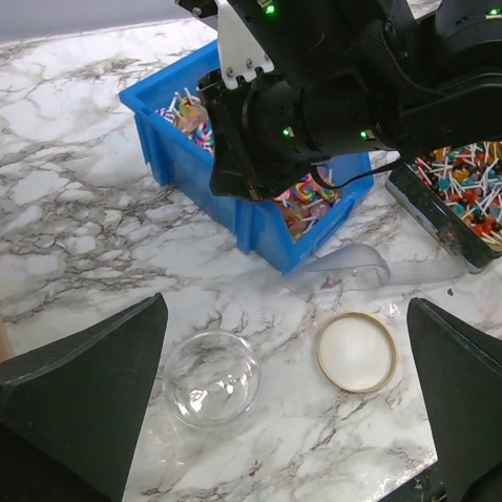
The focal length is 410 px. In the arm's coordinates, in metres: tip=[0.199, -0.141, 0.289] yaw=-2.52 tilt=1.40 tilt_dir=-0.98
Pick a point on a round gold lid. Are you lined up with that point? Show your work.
Round gold lid: pixel (354, 352)
Where the gripper would land if lowered vertically: (251, 421)
Error right in the picture ≈ 0.104 m
Error up in the picture ≈ 0.070 m
Picture right, in the arm's axes = (cos(yaw), sin(yaw)) = (cos(-2.52), sin(-2.52)) = (-0.813, -0.582)
Picture up, in the arm's axes = (-sin(yaw), cos(yaw)) = (0.582, -0.813)
Move = error right × picture right + error up × picture up = 0.104 × (-0.813, -0.582) + 0.070 × (0.582, -0.813) = (-0.044, -0.117) m
New position = tip + move = (0.199, -0.141) + (-0.044, -0.117) = (0.155, -0.258) m
Length of the move = √((-0.044)² + (-0.117)²) = 0.125 m
Lined up (within 0.02 m)? 0.125 ≥ 0.02, so no
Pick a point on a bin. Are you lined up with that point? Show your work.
Bin: pixel (191, 171)
Where the gripper would land if lowered vertically: (251, 421)
Error right in the picture ≈ -0.078 m
Error up in the picture ≈ 0.231 m
Picture right, in the arm's axes = (cos(yaw), sin(yaw)) = (cos(-2.52), sin(-2.52)) = (-0.813, -0.582)
Picture up, in the arm's axes = (-sin(yaw), cos(yaw)) = (0.582, -0.813)
Move = error right × picture right + error up × picture up = -0.078 × (-0.813, -0.582) + 0.231 × (0.582, -0.813) = (0.198, -0.142) m
New position = tip + move = (0.199, -0.141) + (0.198, -0.142) = (0.397, -0.283) m
Length of the move = √(0.198² + (-0.142)²) = 0.244 m
Lined up (within 0.02 m)? 0.244 ≥ 0.02, so no
